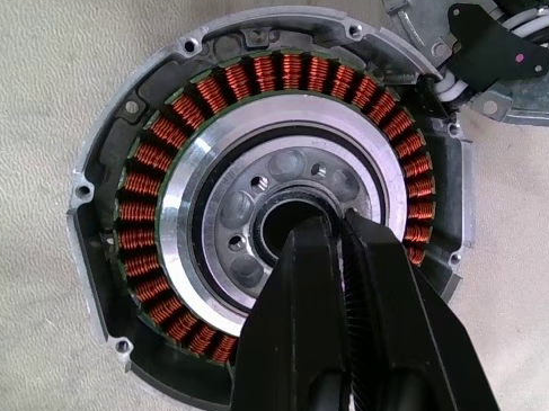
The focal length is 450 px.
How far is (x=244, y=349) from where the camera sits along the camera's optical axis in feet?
0.198

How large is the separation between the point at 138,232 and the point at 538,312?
139 mm

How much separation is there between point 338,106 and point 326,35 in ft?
0.052

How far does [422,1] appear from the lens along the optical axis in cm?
9.2

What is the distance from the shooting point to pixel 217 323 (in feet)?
0.338

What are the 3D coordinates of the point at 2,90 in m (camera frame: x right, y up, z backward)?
(-0.060, 0.025, -0.099)

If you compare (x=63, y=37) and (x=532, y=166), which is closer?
(x=63, y=37)

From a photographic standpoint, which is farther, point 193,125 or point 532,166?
point 532,166

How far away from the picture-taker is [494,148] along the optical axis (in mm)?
130

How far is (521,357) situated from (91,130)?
0.159 metres

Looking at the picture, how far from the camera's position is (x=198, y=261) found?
0.333ft

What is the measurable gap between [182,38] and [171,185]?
31mm

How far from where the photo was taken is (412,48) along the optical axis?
0.091 meters

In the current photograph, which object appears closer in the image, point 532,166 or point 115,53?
point 115,53

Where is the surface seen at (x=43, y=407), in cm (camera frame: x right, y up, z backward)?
(-5.8, -5.1, -11.5)

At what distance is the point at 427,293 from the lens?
0.215 feet

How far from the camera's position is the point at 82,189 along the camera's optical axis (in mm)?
98
